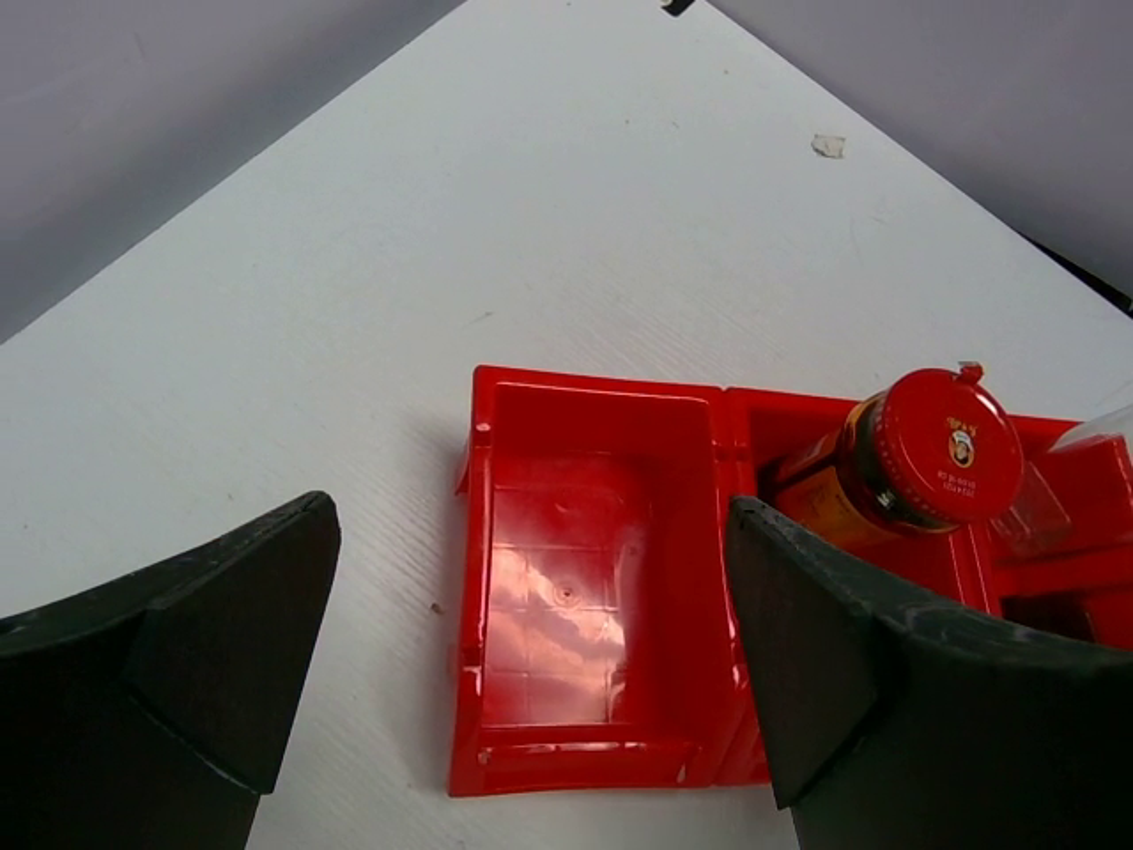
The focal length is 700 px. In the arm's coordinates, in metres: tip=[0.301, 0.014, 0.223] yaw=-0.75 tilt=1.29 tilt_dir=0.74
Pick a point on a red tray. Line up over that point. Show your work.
Red tray: pixel (604, 673)
Going straight down, the gripper lands at: (428, 628)
Gap right in the picture ≈ 0.089 m
Gap up in the picture ≈ -0.019 m
Picture right, in the arm's axes = (cos(yaw), sin(yaw)) = (cos(-0.75), sin(-0.75)) = (0.732, -0.682)
Picture up, in the arm's axes = (-sin(yaw), cos(yaw)) = (0.682, 0.732)
Move = gap right × picture right + gap up × picture up = 0.089 × (0.732, -0.682) + (-0.019) × (0.682, 0.732) = (0.052, -0.075) m
Goal = tip + move = (0.301, 0.014) + (0.052, -0.075) = (0.353, -0.061) m
Length of the move = √(0.052² + (-0.075)²) = 0.091 m
Lined up to begin with (within 0.02 m)? 0.091 ≥ 0.02, so no
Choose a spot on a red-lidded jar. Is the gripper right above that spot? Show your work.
Red-lidded jar: pixel (923, 459)
Going straight down, the gripper lands at: (428, 628)
Gap right in the picture ≈ 0.173 m
Gap up in the picture ≈ 0.052 m
Picture right, in the arm's axes = (cos(yaw), sin(yaw)) = (cos(-0.75), sin(-0.75)) = (0.732, -0.682)
Picture up, in the arm's axes = (-sin(yaw), cos(yaw)) = (0.682, 0.732)
Move = gap right × picture right + gap up × picture up = 0.173 × (0.732, -0.682) + 0.052 × (0.682, 0.732) = (0.162, -0.080) m
Goal = tip + move = (0.301, 0.014) + (0.162, -0.080) = (0.463, -0.066) m
Length of the move = √(0.162² + (-0.080)²) = 0.181 m
Lined up (within 0.02 m)? 0.181 ≥ 0.02, so no
